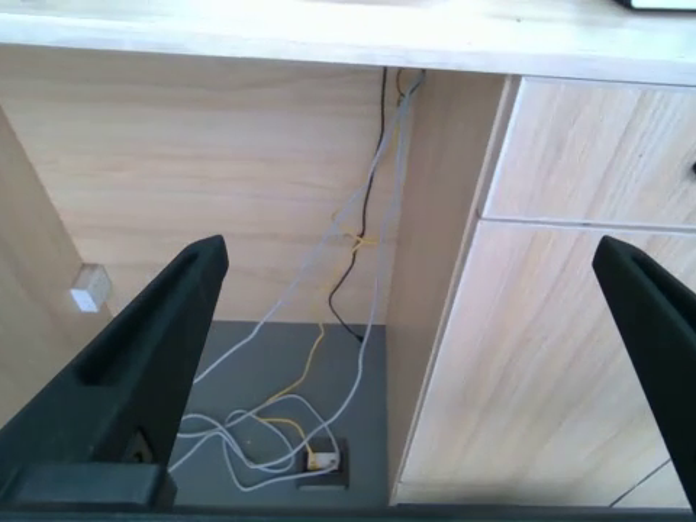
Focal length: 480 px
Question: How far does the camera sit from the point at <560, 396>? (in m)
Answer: About 0.603 m

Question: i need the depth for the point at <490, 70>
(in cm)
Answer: About 31.6 cm

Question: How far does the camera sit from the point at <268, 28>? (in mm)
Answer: About 321 mm

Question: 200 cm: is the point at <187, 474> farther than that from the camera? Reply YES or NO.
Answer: NO

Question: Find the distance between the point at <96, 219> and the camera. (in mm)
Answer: About 1113 mm

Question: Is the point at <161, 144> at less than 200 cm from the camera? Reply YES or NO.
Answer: YES

